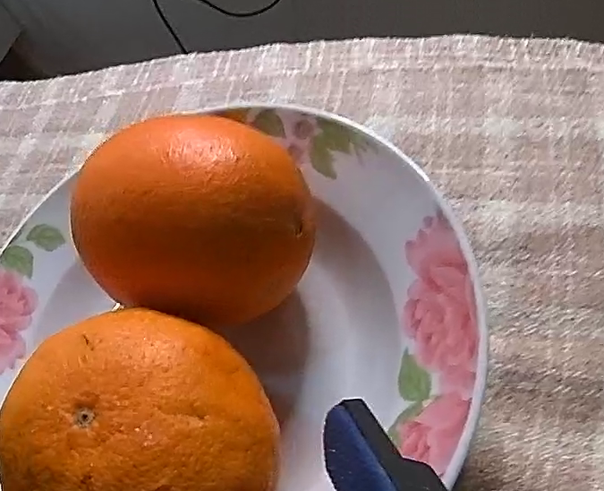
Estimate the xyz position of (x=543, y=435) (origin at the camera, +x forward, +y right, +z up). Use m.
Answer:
(0.145, 0.074, -0.053)

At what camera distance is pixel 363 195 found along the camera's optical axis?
0.172 meters

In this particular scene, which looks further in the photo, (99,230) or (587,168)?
(587,168)

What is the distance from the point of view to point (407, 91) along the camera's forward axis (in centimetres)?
22.4

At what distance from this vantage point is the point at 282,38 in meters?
0.597

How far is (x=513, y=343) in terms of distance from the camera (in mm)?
162

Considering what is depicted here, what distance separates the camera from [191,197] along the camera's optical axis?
0.135 meters

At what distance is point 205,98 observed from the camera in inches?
10.11

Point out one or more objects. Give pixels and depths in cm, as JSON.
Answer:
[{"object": "white plate", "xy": [361, 267], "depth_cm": 17.0}]

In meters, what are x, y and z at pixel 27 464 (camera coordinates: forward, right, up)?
(0.107, -0.060, -0.050)

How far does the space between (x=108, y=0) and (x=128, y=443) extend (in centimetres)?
58.0

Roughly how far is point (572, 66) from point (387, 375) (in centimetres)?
15.6

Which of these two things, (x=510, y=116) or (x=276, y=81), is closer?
(x=510, y=116)

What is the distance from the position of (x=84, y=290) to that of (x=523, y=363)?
0.516ft

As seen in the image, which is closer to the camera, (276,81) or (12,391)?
(12,391)

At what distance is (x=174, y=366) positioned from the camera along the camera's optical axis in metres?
0.119

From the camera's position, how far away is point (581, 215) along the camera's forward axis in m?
0.176

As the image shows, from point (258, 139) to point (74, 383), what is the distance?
7.9 cm
